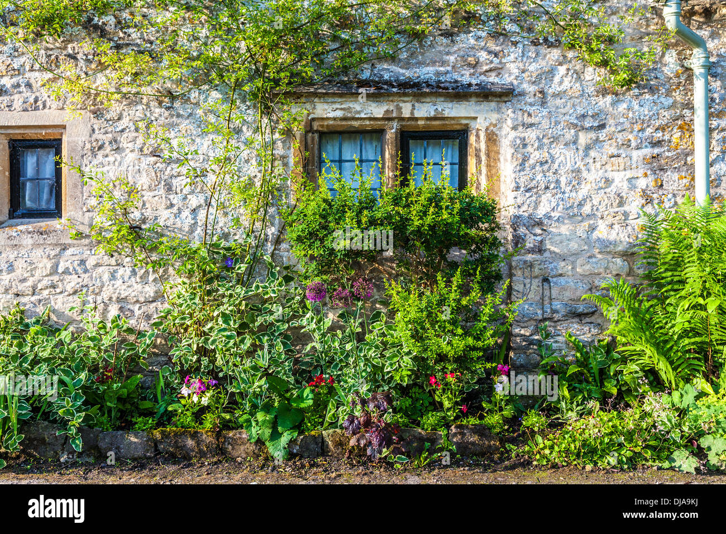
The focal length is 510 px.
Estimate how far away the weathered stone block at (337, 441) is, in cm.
358.0
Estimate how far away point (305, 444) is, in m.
3.602
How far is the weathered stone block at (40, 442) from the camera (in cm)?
371.7
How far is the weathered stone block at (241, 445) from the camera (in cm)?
363.9
